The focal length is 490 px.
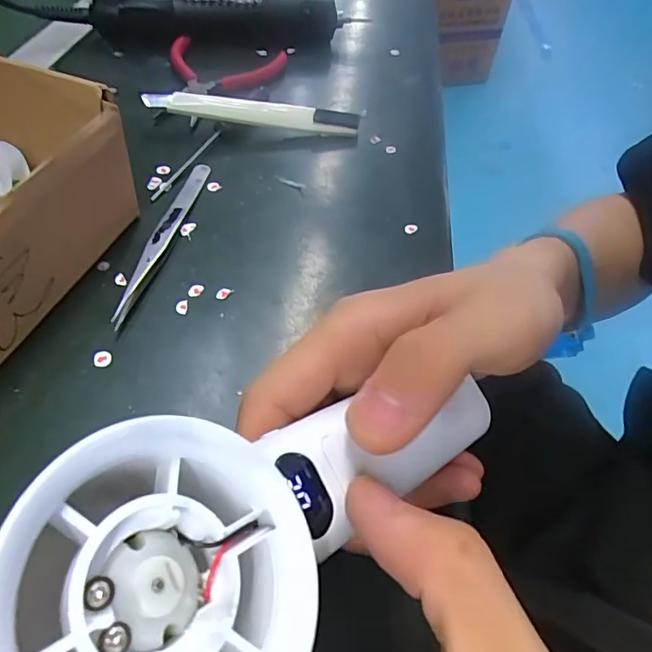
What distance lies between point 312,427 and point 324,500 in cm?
2.3

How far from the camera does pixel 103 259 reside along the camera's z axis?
0.245 m

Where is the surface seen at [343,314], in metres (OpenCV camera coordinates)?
(0.005, -0.004, 0.156)

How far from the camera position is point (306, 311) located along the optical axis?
23.9 cm

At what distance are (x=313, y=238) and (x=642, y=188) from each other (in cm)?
21.5

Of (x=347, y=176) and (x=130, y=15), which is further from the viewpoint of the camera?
(x=130, y=15)

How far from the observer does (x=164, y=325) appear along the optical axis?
0.228 meters

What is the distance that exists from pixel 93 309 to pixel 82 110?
0.093m

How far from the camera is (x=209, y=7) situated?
380 millimetres

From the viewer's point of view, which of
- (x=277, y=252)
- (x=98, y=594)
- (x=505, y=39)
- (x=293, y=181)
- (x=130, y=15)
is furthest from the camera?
(x=505, y=39)

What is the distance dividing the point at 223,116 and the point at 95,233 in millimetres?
126

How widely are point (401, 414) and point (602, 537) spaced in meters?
0.277

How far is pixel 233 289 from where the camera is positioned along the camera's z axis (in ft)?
0.796

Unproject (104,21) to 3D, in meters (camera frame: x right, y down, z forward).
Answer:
(-0.176, -0.242, 0.372)

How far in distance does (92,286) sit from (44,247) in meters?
0.038

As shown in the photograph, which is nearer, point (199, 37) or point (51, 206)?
point (51, 206)

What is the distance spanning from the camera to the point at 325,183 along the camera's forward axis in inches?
11.85

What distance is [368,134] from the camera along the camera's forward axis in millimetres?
333

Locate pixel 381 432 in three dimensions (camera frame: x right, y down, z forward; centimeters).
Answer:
(1.4, 2.7, 12.7)

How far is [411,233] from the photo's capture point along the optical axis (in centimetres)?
28.1

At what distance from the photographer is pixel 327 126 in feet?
1.067

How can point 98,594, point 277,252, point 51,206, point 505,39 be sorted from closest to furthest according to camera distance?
point 98,594
point 51,206
point 277,252
point 505,39
